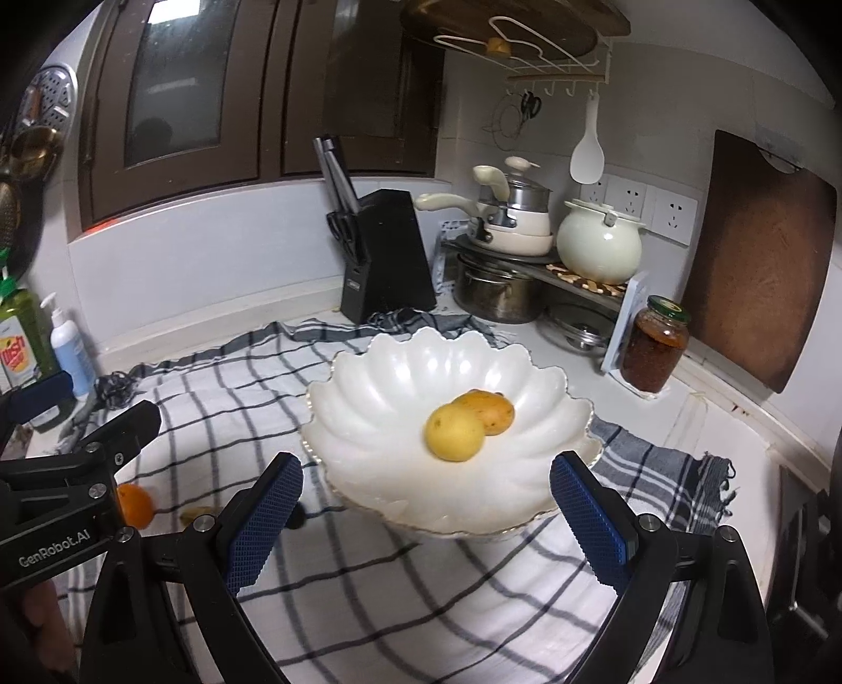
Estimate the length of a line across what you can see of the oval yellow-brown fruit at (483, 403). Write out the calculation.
True size: about 6.0 cm
Endpoints: (469, 390), (508, 428)
Size in the image = sqrt((508 - 469)^2 + (428 - 390)^2) = 54 px
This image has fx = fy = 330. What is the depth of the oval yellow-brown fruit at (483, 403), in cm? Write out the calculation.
Distance = focal length * true size / size in the image = 330 * 6.0 / 54 = 36.7 cm
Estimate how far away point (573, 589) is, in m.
0.203
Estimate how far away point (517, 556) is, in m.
0.236
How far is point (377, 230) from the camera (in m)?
0.479
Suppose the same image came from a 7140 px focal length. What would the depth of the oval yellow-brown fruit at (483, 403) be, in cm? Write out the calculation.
Distance = focal length * true size / size in the image = 7140 * 6.0 / 54 = 793.3 cm
